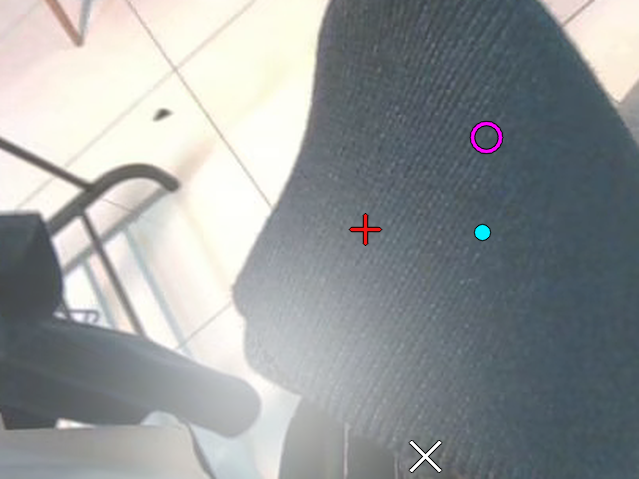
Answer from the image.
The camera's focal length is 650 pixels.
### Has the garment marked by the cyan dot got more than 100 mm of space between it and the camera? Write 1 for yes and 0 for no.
0

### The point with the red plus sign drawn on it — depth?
66 mm

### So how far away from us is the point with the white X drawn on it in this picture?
62 mm

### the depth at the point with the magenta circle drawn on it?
63 mm

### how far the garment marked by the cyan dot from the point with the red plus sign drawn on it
12 mm

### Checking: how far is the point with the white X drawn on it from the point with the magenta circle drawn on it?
32 mm

